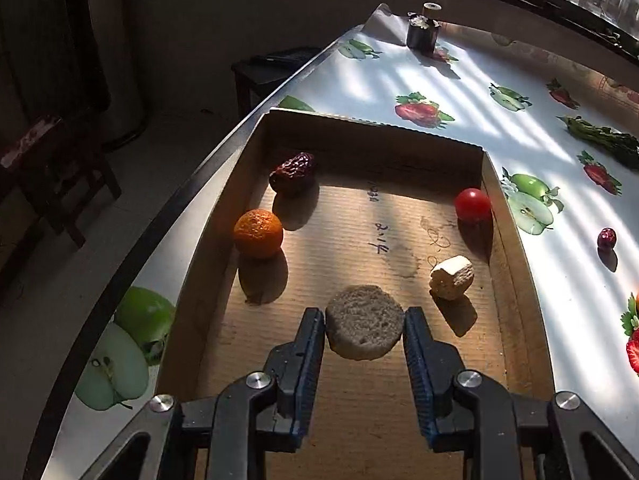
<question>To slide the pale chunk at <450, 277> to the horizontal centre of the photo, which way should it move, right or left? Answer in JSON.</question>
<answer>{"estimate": "left"}</answer>
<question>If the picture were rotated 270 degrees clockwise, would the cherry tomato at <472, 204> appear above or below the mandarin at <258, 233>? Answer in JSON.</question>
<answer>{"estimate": "above"}</answer>
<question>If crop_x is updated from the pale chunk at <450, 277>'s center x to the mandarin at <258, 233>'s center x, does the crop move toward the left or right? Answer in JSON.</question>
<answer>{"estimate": "left"}</answer>
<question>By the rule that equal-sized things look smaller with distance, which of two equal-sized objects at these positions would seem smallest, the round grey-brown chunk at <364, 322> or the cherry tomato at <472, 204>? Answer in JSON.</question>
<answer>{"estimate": "the cherry tomato"}</answer>
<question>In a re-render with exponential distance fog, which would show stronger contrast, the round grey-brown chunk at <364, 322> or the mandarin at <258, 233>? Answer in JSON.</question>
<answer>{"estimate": "the round grey-brown chunk"}</answer>
